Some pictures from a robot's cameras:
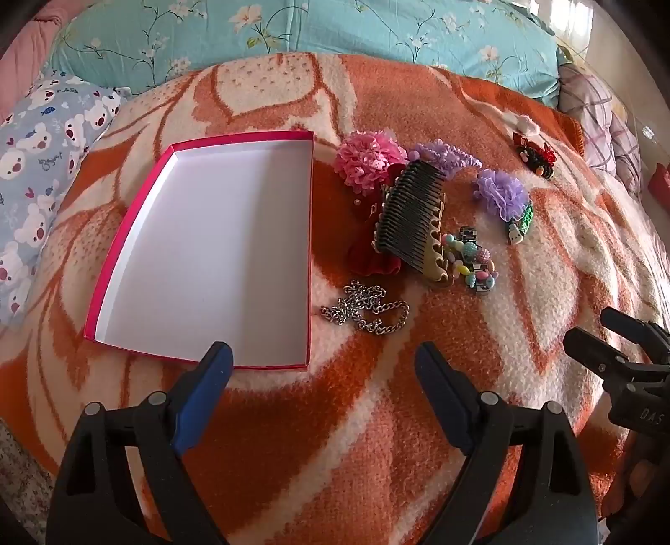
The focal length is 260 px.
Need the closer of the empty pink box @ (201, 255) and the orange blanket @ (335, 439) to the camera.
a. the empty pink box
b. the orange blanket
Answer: b
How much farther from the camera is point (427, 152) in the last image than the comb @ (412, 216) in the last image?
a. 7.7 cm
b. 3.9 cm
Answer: a
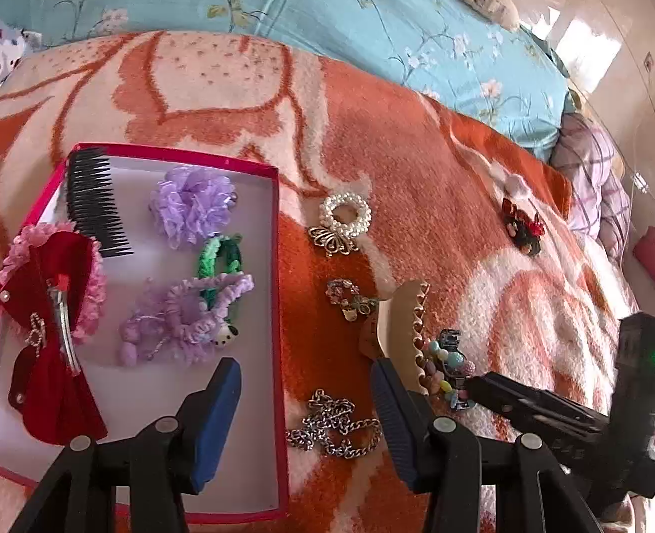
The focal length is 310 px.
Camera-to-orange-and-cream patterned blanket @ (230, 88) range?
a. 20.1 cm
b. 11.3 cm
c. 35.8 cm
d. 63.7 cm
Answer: c
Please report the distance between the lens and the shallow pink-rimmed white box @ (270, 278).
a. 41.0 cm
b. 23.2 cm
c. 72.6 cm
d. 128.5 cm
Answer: b
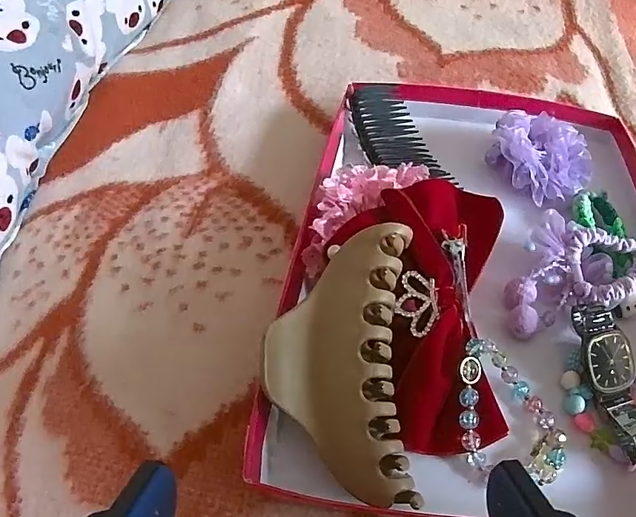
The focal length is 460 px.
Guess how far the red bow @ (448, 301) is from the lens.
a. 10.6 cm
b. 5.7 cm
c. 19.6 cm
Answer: c
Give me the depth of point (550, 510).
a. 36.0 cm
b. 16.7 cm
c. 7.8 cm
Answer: c
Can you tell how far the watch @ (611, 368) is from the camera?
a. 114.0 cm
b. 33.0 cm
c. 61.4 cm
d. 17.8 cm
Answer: d
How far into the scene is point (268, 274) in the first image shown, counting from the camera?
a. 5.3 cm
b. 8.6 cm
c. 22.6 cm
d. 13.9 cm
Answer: c
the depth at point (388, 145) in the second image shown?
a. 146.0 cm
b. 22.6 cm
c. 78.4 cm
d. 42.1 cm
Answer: d
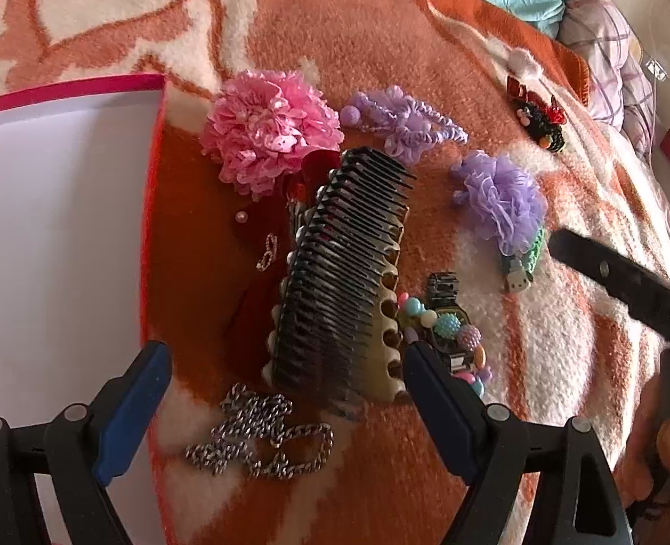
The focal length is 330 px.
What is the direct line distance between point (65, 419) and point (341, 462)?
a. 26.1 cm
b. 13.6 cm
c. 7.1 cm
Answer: b
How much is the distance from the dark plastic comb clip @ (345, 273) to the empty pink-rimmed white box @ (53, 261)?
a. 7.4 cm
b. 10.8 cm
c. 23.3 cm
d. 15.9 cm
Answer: d
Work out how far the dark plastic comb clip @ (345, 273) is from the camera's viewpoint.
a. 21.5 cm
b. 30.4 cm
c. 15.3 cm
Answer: c
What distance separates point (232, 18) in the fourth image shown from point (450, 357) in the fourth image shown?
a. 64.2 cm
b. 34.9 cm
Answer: b
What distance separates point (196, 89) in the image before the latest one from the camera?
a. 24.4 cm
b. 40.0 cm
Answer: b
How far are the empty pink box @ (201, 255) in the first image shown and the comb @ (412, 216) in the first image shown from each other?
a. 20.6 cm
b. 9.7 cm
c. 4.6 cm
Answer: a
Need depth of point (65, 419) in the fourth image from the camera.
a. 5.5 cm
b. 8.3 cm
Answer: a
